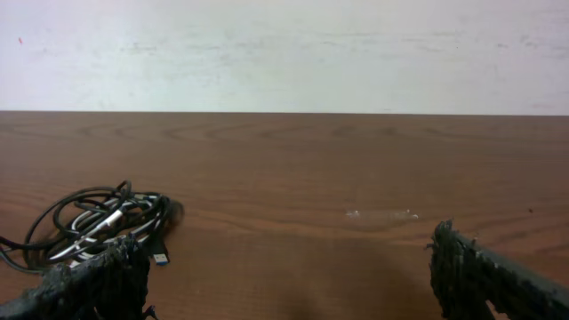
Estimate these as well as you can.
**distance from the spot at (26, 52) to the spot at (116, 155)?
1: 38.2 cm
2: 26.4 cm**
1

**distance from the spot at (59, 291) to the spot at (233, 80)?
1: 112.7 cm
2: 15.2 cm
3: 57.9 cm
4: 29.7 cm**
3

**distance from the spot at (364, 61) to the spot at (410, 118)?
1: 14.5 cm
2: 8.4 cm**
1

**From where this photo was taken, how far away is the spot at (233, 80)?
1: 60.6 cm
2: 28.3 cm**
1

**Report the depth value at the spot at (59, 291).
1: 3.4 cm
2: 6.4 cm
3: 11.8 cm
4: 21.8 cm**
2

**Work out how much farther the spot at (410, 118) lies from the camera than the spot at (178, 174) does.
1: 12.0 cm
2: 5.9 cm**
1

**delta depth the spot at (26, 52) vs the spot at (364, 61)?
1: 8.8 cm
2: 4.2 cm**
1

